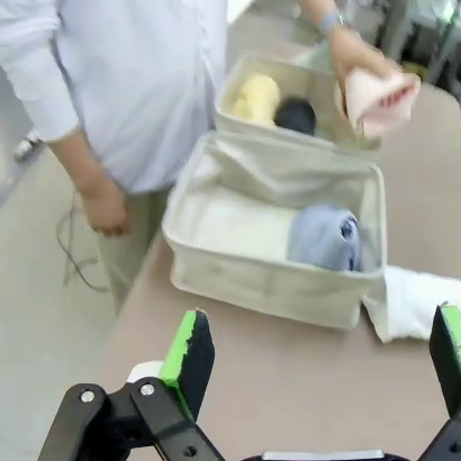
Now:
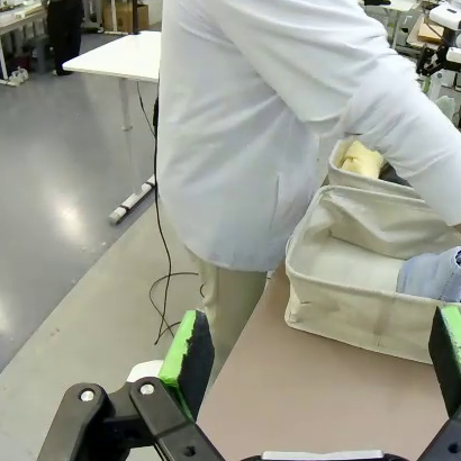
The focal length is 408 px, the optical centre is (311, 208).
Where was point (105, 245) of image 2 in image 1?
[11, 183]
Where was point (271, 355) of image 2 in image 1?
[159, 320]
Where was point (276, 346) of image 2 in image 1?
[163, 310]
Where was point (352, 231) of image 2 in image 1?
[241, 179]
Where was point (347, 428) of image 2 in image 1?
[239, 395]
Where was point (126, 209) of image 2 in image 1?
[31, 143]
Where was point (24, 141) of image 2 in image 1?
out of view
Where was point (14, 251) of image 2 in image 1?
out of view
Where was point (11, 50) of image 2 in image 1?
out of view
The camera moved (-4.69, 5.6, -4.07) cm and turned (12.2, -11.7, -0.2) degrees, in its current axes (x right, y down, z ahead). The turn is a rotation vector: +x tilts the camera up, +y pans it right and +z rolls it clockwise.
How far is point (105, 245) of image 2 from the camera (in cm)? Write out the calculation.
In image 1: (11, 183)
Lens distortion: too large to triangulate
Estimated depth ≈ 180.7 cm
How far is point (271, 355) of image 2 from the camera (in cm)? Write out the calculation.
In image 1: (159, 320)
Lens distortion: too large to triangulate
Estimated depth ≈ 54.6 cm
